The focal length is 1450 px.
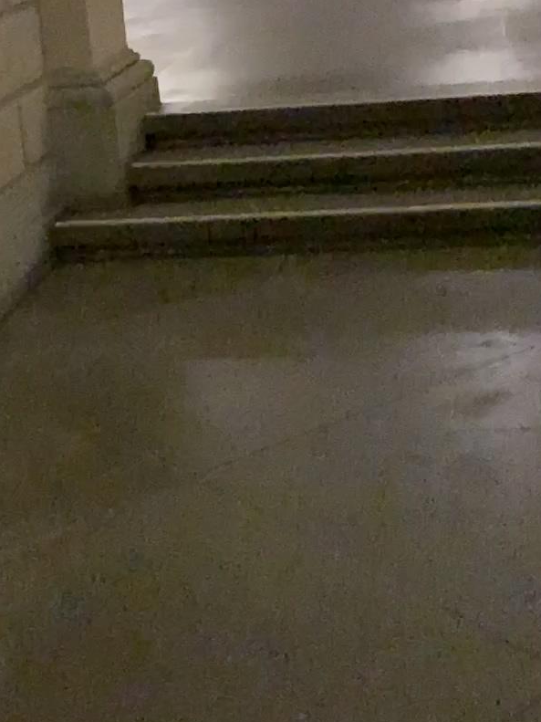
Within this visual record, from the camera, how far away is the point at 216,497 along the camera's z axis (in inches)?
129

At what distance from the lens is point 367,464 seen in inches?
134

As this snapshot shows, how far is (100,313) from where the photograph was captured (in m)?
4.58

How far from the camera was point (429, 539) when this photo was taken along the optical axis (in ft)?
9.92

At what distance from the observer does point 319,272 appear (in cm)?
481

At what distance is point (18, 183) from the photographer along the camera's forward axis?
489cm

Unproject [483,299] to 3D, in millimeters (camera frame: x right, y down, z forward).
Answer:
(644, -188, 4435)

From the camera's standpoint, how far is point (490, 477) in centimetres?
328

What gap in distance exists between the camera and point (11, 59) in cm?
487

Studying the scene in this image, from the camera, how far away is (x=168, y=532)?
314 centimetres
